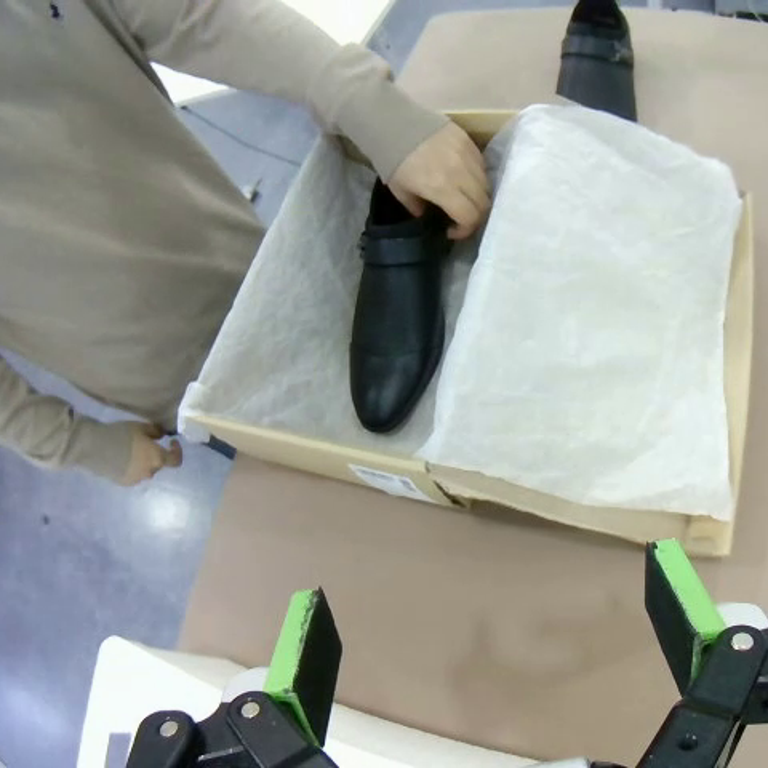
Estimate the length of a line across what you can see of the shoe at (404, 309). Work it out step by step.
True size ≈ 7.7 cm
Endpoints: (356, 304), (442, 313)
Size in pixels = √((442 − 356)² + (313 − 304)²) = 86 px
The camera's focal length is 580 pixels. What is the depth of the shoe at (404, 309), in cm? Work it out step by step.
Distance from the camera = focal length × true size / size in pixels = 580 × 7.7 / 86 = 51.9 cm
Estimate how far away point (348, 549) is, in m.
0.485
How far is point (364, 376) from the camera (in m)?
0.502
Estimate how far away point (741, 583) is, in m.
0.390
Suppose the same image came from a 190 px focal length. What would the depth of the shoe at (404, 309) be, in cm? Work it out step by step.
Distance from the camera = focal length × true size / size in pixels = 190 × 7.7 / 86 = 17.0 cm
